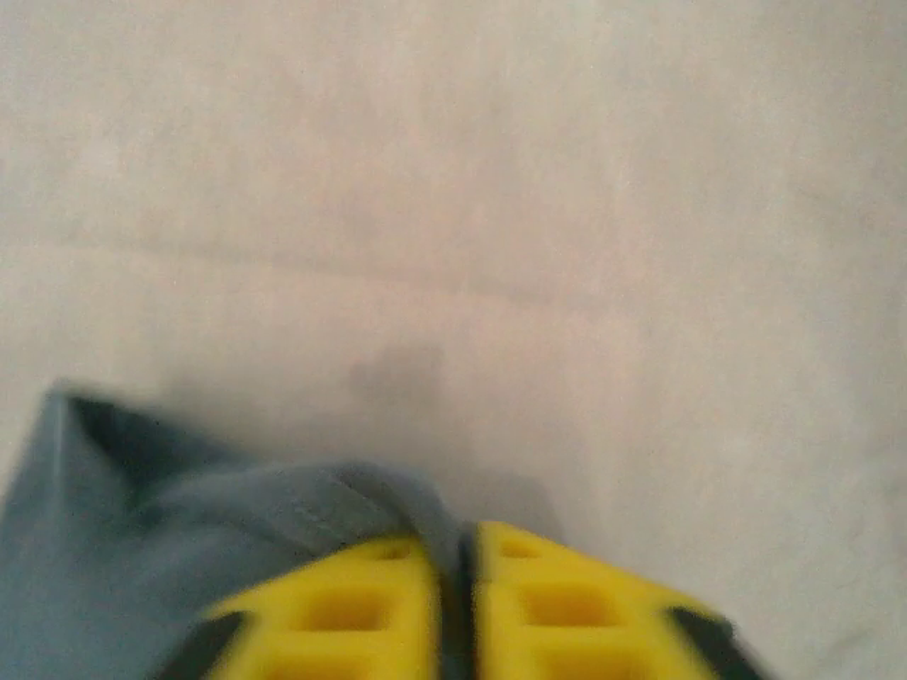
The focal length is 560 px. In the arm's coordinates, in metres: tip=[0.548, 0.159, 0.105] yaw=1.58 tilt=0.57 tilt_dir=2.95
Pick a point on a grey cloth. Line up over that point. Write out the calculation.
Grey cloth: at (136, 523)
Going straight down, the gripper lands at: (423, 479)
Error right in the image ≈ -0.083 m
Error up in the image ≈ -0.009 m
Image right, in the arm's axes = (cos(yaw), sin(yaw)) = (cos(1.58), sin(1.58)) = (-0.009, 1.000)
Image up, in the arm's axes = (-sin(yaw), cos(yaw)) = (-1.000, -0.009)
Move = error right * image right + error up * image up = -0.083 * (-0.009, 1.000) + (-0.009) * (-1.000, -0.009) = (0.010, -0.083) m
Goal = tip + move = (0.548, 0.159) + (0.010, -0.083) = (0.558, 0.076) m
Length of the move = sqrt(0.010^2 + (-0.083)^2) = 0.084 m
Already lined up (within 0.02 m)? 0.084 >= 0.02, so no
